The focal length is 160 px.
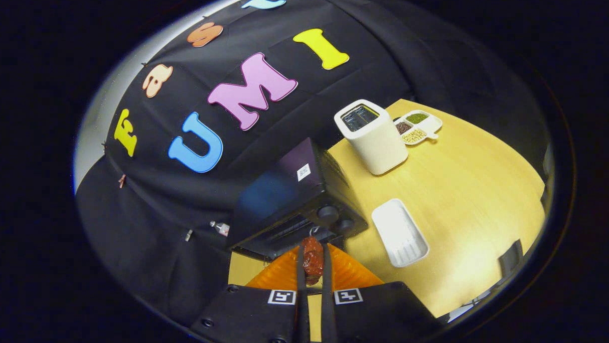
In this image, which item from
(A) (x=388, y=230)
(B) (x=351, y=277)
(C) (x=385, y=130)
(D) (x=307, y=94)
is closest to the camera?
(B) (x=351, y=277)

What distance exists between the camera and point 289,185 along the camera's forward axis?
0.322 metres

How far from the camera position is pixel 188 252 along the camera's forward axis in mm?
725

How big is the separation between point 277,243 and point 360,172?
357 millimetres

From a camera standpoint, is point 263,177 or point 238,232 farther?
point 263,177

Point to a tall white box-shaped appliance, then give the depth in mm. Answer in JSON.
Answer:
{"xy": [374, 138], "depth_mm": 335}

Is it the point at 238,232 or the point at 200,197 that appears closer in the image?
the point at 238,232

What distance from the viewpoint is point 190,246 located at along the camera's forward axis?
2.515ft

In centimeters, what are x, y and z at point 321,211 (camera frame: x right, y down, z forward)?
(2.8, 7.4, 25.6)

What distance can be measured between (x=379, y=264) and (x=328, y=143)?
0.687 metres

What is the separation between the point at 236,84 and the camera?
615mm

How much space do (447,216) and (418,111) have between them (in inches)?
16.79

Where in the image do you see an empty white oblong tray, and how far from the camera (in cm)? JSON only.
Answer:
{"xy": [399, 233], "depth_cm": 25.8}

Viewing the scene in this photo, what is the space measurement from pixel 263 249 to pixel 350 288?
42.0 cm

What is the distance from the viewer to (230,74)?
22.73 inches

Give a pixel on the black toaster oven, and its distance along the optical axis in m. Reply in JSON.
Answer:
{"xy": [286, 189], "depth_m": 0.318}

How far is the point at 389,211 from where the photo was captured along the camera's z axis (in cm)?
30.0

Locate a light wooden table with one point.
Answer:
[477,194]

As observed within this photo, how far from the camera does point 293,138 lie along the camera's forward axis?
31.13 inches

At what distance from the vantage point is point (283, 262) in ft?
0.324

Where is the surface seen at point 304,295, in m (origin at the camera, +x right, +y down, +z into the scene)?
(-0.001, 0.072, 0.060)
